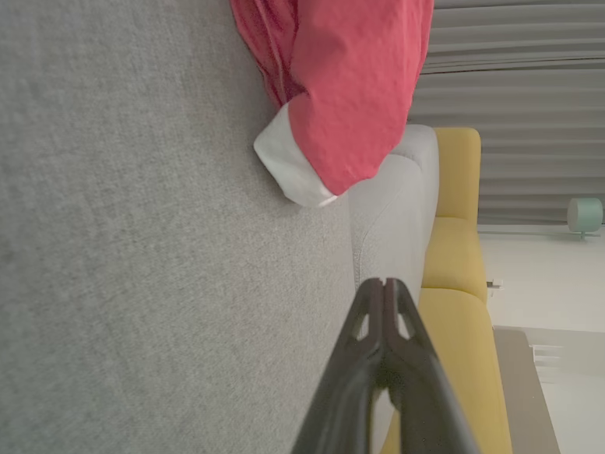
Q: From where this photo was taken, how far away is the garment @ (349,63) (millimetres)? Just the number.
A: 173
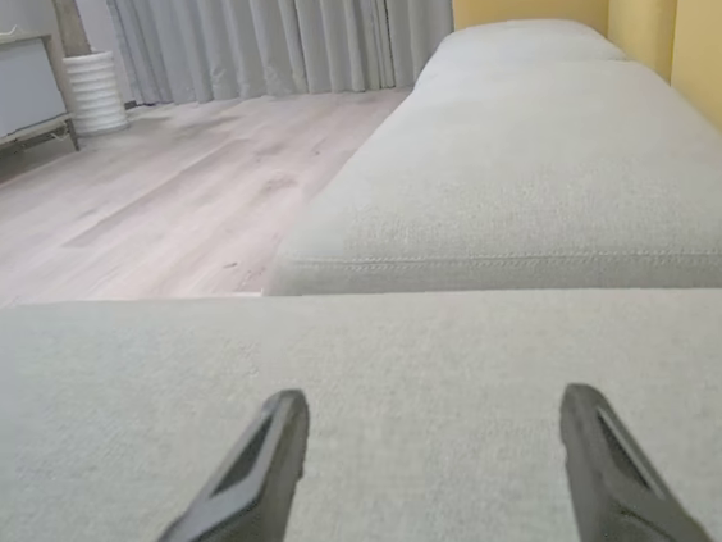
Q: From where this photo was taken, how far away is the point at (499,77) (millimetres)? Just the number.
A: 1271
